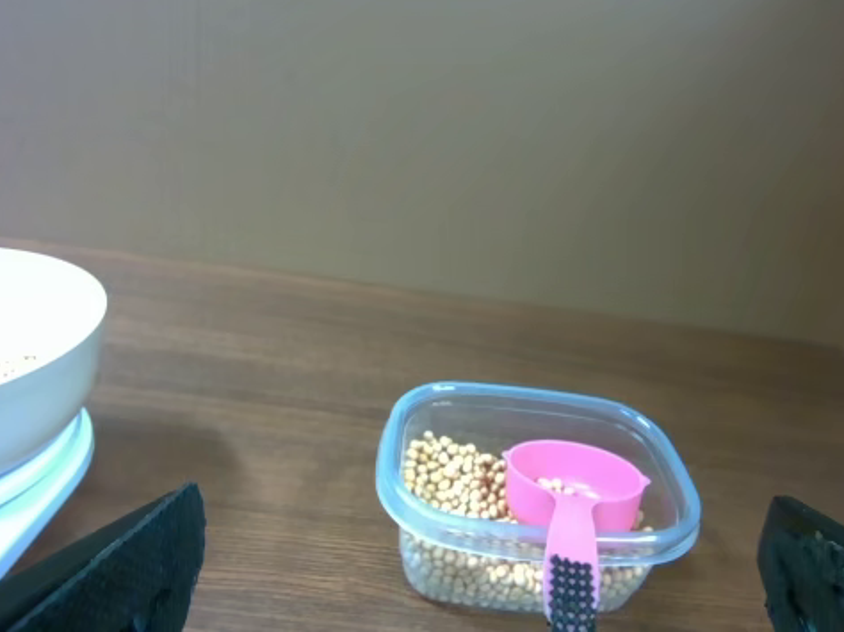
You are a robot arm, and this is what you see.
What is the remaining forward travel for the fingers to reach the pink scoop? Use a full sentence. Depth-wise, along the approach, the pink scoop lies in front of the fingers by 13.7 cm.
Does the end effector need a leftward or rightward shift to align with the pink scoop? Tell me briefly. Measured against the claw, the pink scoop lies right.
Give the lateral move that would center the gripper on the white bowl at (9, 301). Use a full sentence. Lining my fingers up with the white bowl takes a sideways move of 27.8 cm left.
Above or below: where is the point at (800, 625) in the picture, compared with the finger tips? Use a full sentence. In the picture, the point at (800, 625) is below the finger tips.
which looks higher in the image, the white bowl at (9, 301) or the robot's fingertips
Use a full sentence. The white bowl at (9, 301) is higher in the image.
